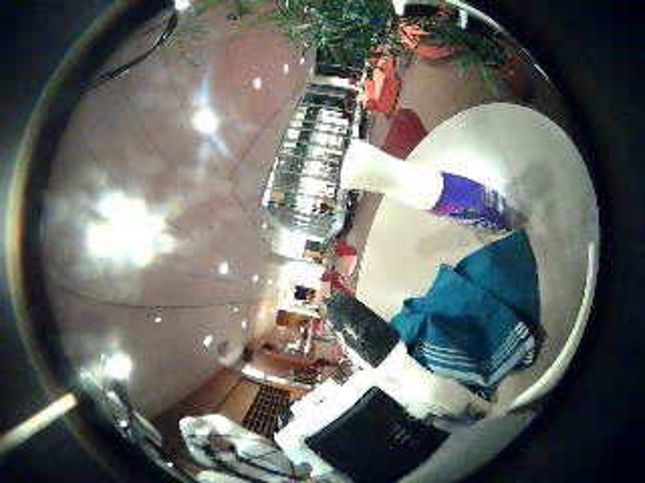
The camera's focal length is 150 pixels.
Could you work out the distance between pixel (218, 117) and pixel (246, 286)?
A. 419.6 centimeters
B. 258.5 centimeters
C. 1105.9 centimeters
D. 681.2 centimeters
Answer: A.
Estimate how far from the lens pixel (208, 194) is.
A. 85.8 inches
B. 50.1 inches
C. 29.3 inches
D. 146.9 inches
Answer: A.
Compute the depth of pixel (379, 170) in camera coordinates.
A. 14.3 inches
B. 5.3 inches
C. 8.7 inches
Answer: B.
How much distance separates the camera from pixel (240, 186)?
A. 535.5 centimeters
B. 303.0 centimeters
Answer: B.
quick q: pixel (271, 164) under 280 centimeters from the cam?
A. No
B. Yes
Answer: A.
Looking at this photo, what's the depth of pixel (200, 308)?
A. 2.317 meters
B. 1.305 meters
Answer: A.
